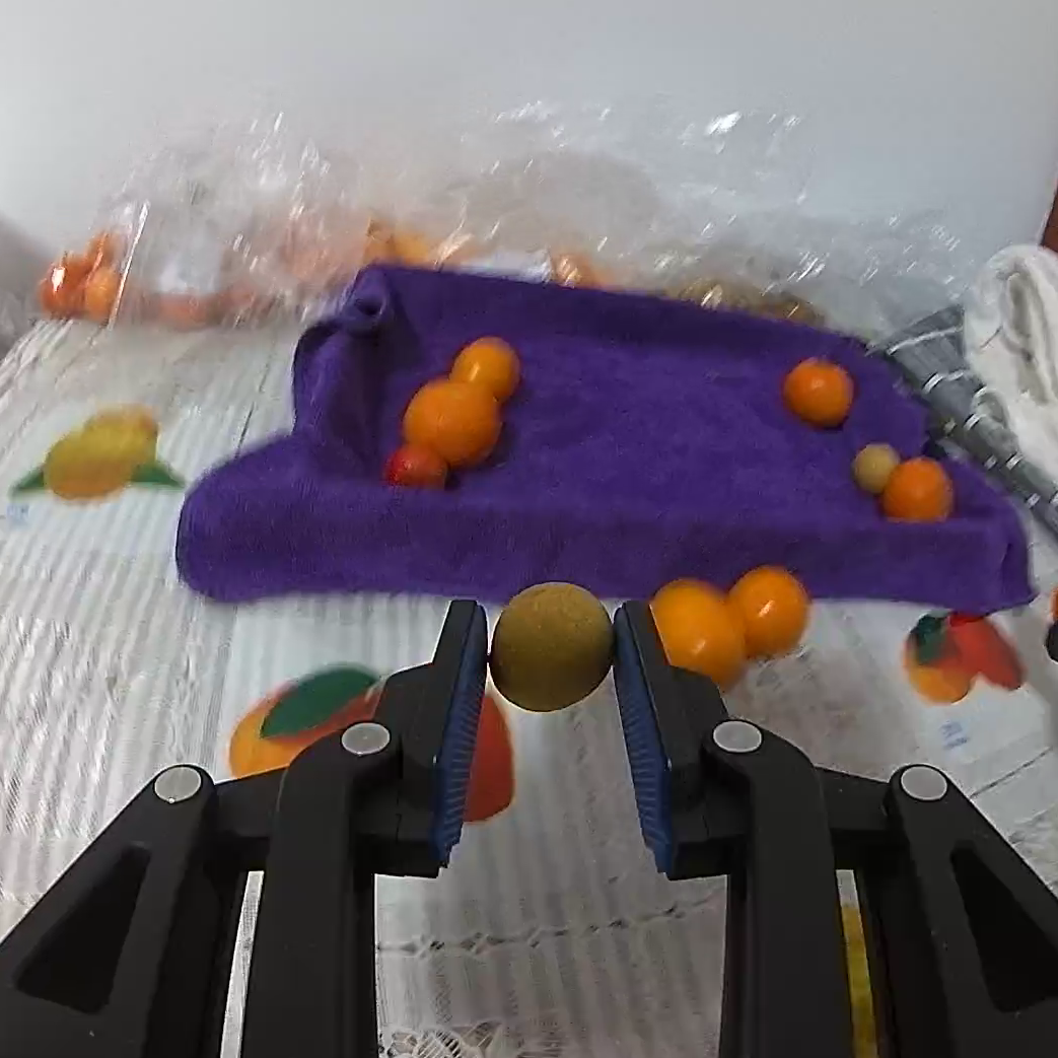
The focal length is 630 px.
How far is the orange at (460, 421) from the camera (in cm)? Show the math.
Physical span: about 3.8 cm
Edges: (412, 398), (497, 440)
Apparent span = sqrt((497 - 412)^2 + (440 - 398)^2) = 95 px
Depth = focal length * physical span / apparent span = 630 * 3.8 / 95 = 25.2 cm
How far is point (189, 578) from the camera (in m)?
0.180
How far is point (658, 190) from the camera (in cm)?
41.8
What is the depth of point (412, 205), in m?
0.360
